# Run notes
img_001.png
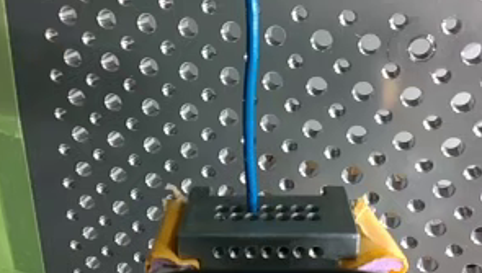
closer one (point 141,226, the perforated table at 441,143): perforated table at 441,143
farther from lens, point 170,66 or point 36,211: point 36,211
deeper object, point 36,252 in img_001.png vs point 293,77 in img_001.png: point 36,252 in img_001.png
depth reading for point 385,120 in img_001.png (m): 0.21
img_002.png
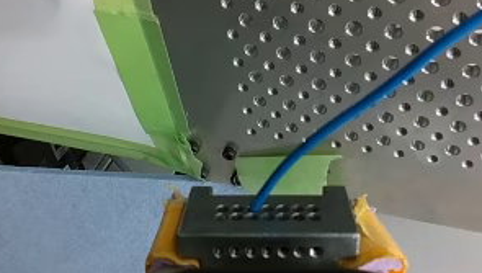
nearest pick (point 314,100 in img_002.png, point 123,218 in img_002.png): point 314,100 in img_002.png
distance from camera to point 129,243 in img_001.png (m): 0.28
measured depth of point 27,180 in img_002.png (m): 0.45
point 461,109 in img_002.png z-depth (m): 0.27
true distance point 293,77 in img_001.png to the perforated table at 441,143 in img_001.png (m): 0.07
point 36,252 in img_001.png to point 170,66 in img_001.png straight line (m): 0.15
